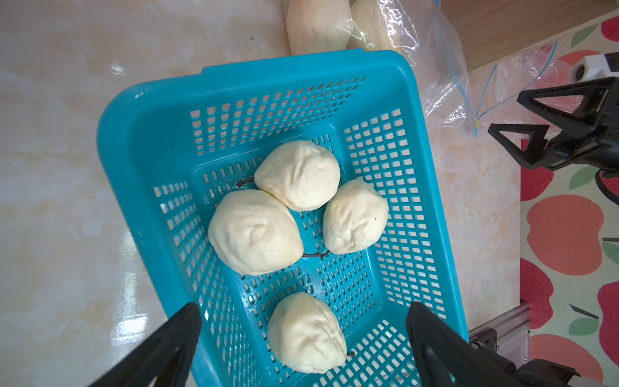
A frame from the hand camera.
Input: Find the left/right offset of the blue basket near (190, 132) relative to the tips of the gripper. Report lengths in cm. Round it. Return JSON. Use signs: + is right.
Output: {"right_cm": -9}
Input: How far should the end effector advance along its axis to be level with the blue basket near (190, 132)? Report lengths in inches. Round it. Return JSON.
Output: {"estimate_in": 4}
